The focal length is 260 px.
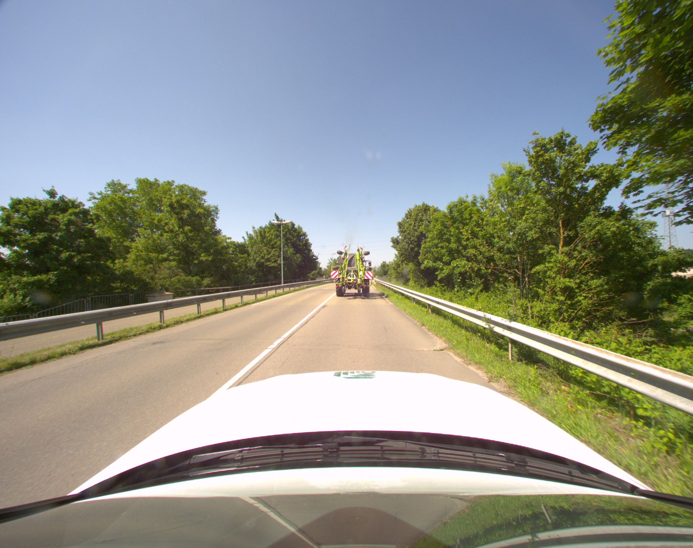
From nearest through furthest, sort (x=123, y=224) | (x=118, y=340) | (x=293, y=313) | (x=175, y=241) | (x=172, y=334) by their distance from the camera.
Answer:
(x=118, y=340) < (x=172, y=334) < (x=293, y=313) < (x=175, y=241) < (x=123, y=224)

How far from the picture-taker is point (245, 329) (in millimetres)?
7321

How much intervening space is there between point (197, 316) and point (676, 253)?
16.6m

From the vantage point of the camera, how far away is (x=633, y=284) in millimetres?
8583

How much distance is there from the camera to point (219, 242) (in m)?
26.6

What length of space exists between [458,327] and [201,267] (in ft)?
77.8

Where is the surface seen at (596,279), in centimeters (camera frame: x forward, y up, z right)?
(907, -25, 858)

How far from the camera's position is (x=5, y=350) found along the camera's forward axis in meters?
6.77

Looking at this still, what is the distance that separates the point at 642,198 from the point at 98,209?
150 feet

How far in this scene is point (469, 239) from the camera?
15.0 metres

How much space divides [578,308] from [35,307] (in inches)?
928

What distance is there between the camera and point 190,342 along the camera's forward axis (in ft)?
19.6

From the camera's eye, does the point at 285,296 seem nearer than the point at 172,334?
No

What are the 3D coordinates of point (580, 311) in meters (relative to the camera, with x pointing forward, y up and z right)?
(9.63, -1.43, 8.52)

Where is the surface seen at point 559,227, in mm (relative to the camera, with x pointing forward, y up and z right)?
(9840, 1704, 7886)

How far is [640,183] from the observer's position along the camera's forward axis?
155 inches

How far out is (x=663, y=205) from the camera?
13.7ft

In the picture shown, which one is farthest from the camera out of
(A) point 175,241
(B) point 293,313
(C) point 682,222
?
(A) point 175,241

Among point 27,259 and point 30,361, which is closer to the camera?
point 30,361

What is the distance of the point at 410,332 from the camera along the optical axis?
6.94 m

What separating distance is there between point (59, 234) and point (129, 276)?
3.79 meters

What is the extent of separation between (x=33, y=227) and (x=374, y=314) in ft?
60.8

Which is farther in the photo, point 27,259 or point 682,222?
point 27,259
